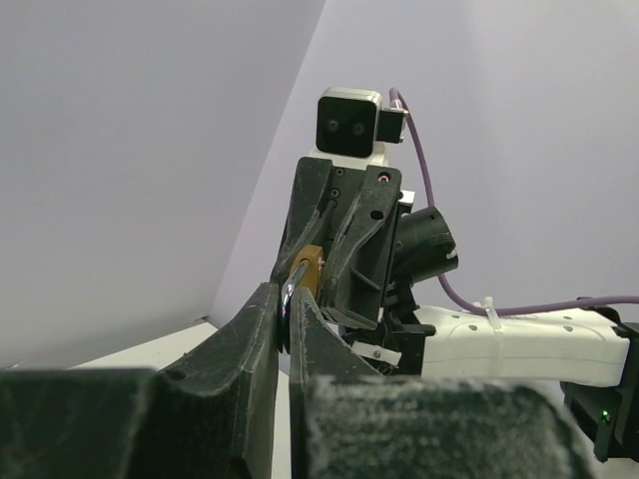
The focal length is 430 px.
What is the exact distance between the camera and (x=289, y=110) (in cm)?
97.1

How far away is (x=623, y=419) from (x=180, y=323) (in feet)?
2.781

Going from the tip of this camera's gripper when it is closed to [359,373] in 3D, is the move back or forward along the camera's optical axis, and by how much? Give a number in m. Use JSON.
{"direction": "back", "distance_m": 0.072}

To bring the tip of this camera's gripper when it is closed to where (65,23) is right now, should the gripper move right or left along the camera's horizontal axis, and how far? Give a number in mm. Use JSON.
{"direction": "left", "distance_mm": 292}

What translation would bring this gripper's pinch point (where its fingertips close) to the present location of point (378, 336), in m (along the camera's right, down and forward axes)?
(0.057, 0.058, 0.192)

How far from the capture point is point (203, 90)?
73.8cm

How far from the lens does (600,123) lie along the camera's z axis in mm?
756

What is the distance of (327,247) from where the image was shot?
251mm

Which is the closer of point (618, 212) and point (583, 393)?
point (583, 393)

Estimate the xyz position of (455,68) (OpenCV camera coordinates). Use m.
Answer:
(0.259, -0.326, 0.836)

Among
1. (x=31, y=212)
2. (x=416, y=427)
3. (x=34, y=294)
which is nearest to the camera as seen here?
(x=416, y=427)

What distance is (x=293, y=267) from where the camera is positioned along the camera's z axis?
203 mm

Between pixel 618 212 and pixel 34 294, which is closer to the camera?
pixel 34 294

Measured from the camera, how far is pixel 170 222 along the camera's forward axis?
0.813 meters

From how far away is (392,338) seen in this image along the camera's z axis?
34.4cm

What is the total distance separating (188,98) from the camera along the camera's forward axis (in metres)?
0.717

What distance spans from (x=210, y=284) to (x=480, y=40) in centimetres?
77.0

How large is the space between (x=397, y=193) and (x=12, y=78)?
47.5cm

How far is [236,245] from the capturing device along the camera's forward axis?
1.046 metres

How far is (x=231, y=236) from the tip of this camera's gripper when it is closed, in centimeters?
89.4

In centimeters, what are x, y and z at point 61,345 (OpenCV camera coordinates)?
(-43.7, 18.0, 70.8)

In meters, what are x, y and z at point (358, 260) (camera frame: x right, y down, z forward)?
(0.022, 0.012, 0.249)

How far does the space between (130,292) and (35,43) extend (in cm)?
45.7

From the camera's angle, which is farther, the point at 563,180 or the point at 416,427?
the point at 563,180

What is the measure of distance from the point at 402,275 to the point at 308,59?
0.738m

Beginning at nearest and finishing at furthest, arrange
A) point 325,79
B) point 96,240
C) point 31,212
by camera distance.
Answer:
point 31,212 < point 96,240 < point 325,79

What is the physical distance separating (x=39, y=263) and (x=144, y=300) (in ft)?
0.852
